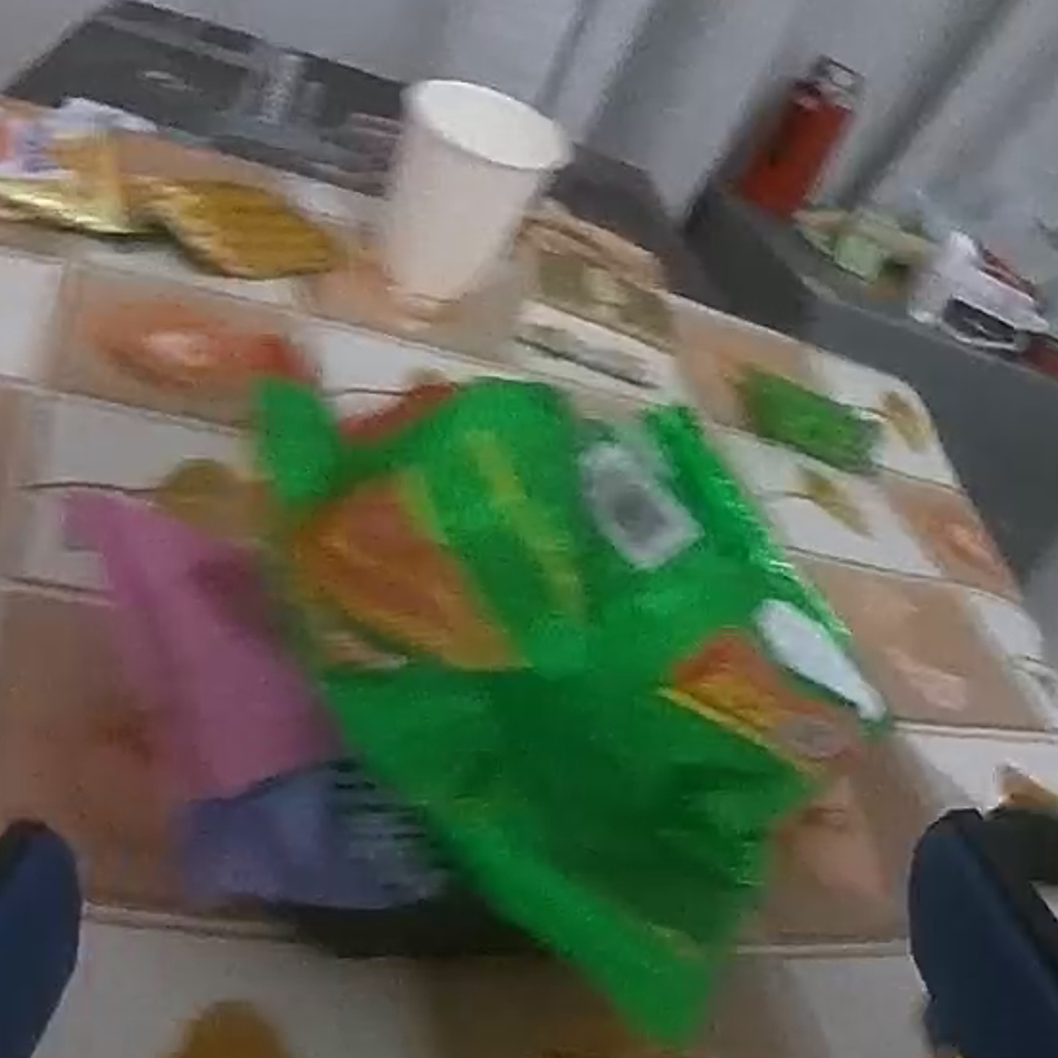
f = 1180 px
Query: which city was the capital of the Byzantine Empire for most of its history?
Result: Constantinople was the Byzantine capital for most of the empire's history.
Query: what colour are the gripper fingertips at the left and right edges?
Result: Dark blue
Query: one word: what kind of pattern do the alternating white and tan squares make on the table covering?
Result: Checkered
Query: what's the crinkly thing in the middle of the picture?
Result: It's a green plastic bag or wrapper with orange and yellow printing.
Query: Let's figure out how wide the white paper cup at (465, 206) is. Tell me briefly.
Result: Something like 0.067 m.
